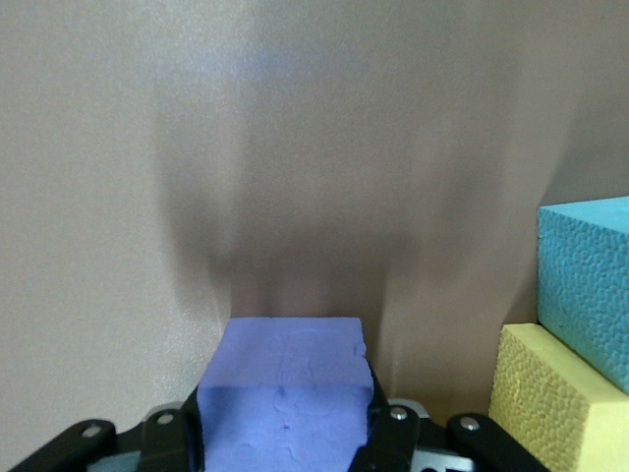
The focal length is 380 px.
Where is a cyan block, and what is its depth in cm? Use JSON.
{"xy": [584, 235], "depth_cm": 14.7}
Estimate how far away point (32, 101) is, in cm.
14.3
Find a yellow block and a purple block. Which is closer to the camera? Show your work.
Yellow block: pixel (553, 402), depth ≈ 15.0 cm
Purple block: pixel (285, 395), depth ≈ 11.4 cm
Depths: 11.4 < 15.0
Answer: purple block
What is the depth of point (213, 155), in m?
0.15
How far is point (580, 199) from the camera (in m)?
0.18
